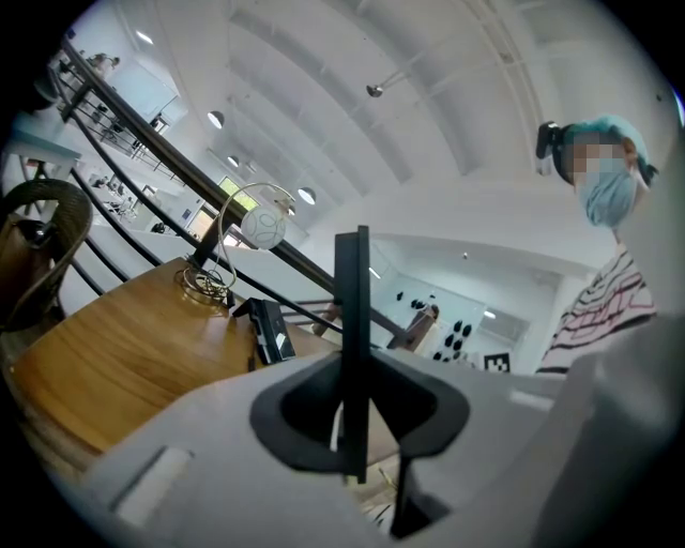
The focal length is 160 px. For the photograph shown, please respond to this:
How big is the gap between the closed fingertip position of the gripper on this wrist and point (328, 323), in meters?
0.904

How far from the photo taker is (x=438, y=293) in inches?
151.91

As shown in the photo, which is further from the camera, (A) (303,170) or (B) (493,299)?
(A) (303,170)

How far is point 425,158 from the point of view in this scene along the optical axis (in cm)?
271.9

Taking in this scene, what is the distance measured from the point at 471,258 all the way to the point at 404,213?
200.0cm

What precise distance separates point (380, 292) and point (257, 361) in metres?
4.844

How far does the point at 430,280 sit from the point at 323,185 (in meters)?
4.598

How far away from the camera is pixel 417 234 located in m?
2.412

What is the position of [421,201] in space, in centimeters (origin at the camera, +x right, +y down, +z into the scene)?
(137.4, -137.3, 278.8)

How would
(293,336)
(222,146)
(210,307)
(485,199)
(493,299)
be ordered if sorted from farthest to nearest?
(222,146), (493,299), (485,199), (293,336), (210,307)

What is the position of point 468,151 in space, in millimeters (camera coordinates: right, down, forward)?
(2004, -2060, 1958)

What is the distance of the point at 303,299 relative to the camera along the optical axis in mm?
2575

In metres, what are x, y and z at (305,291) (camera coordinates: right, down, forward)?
(-0.710, 0.296, 2.585)

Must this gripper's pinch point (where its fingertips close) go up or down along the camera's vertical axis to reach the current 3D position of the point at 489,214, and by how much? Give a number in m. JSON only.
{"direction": "up", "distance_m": 0.814}

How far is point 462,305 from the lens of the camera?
3275 mm

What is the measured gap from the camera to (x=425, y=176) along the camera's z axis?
121.04 inches

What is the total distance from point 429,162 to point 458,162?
660mm

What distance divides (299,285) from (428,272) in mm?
3439

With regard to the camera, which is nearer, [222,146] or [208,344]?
[208,344]

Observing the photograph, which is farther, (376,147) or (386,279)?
(386,279)

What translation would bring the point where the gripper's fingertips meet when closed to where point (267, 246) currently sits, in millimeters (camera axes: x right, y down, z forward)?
(-266, -138, 364)

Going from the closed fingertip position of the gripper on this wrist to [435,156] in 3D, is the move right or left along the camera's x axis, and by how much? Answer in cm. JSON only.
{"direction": "right", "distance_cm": 167.5}

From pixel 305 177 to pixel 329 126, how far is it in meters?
2.337

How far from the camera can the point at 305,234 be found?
6360 millimetres

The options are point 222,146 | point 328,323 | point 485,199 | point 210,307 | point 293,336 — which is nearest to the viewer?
point 210,307

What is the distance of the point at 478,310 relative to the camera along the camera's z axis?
116.74 inches

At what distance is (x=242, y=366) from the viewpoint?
1.006ft
